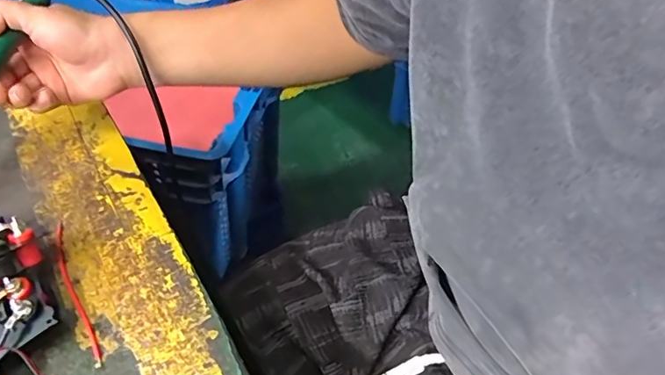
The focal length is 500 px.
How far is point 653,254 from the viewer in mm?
266

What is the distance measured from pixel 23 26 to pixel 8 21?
0.036ft

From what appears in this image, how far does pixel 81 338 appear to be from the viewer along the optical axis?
30.2cm

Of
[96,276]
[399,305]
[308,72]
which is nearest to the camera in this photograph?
[96,276]

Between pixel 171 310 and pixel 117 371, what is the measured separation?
50 millimetres

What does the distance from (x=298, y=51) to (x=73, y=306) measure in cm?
28.4

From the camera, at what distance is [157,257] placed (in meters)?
0.351

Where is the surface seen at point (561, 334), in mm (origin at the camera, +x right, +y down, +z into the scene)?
(128, 85, 309)

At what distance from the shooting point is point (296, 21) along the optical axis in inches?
17.52

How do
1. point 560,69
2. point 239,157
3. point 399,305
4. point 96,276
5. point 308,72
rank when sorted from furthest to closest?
1. point 239,157
2. point 308,72
3. point 399,305
4. point 96,276
5. point 560,69

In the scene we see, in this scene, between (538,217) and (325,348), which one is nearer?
(538,217)

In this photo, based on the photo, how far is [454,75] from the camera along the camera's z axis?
1.089ft

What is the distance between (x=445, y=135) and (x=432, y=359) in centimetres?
17.1

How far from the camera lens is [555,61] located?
0.871 ft

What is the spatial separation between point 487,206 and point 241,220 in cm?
57.7

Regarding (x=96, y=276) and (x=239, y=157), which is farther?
(x=239, y=157)

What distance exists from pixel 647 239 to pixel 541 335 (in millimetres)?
83

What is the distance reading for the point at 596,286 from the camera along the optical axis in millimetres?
296

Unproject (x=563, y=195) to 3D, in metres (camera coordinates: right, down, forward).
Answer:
(0.126, 0.005, 0.303)

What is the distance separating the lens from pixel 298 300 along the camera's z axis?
0.451 meters

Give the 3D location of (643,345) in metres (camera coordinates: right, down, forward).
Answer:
(0.152, 0.079, 0.274)

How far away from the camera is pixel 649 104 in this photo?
0.764ft

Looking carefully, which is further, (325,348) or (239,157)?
(239,157)
